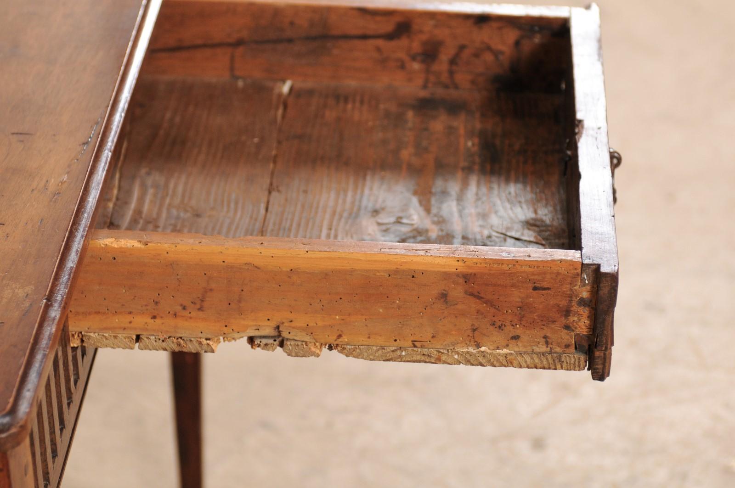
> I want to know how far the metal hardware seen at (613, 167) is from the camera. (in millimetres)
1009 mm
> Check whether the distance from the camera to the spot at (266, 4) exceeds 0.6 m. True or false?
true
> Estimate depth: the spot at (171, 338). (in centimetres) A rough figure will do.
90 cm
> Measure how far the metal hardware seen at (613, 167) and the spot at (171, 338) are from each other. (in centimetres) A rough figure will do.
35 cm
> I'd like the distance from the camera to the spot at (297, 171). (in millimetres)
1063 mm
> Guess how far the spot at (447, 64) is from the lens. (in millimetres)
1123 mm
